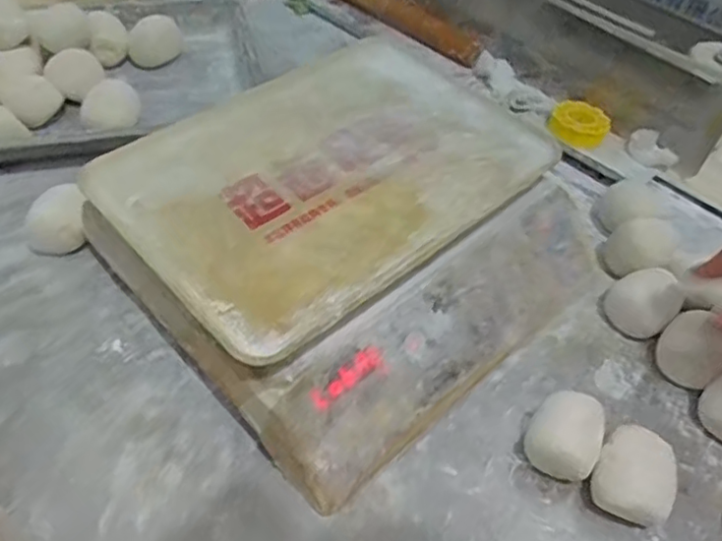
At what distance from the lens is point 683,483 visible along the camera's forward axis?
47.0 centimetres

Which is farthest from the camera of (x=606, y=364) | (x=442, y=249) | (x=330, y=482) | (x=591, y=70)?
(x=591, y=70)

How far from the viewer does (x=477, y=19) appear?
84.8 cm

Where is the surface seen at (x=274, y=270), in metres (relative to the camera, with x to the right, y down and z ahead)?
(-0.061, 0.000, 0.453)

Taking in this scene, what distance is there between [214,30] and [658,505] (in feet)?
2.260

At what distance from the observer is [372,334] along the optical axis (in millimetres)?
451

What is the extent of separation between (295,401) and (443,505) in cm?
13.2

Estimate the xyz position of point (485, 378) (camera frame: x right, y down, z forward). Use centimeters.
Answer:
(10.0, 8.7, 51.2)

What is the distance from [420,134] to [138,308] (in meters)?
0.285

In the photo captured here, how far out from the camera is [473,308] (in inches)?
19.70

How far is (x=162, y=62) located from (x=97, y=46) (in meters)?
0.074

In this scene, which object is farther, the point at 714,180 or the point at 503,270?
the point at 714,180

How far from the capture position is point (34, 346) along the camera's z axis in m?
0.499

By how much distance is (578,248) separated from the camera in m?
0.577

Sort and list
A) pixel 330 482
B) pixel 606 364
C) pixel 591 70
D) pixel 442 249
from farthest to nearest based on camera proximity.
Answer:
pixel 591 70 → pixel 606 364 → pixel 442 249 → pixel 330 482

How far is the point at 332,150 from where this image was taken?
0.534 m

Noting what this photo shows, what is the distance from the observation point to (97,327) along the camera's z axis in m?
0.518

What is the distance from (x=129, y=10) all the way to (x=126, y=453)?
54.0cm

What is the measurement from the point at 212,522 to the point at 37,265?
280mm

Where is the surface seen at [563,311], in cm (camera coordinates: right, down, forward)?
(17.7, 3.6, 55.8)

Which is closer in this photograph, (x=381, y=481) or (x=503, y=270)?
(x=381, y=481)

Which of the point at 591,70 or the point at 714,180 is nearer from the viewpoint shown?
the point at 714,180

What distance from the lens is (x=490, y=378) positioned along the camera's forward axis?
1.707 feet
